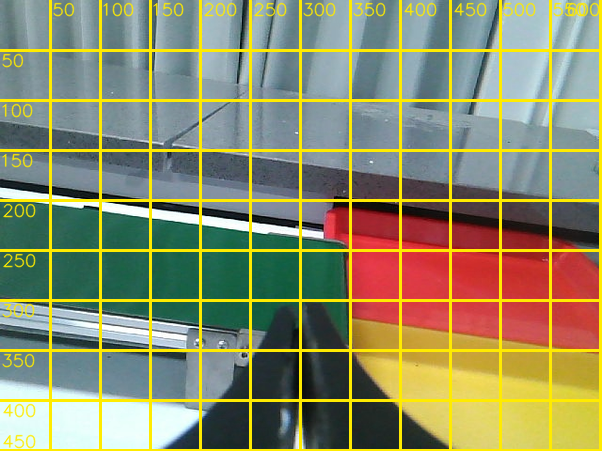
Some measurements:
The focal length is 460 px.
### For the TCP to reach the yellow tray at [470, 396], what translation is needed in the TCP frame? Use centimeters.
right: 13.3 centimeters, down: 19.5 centimeters and forward: 20.1 centimeters

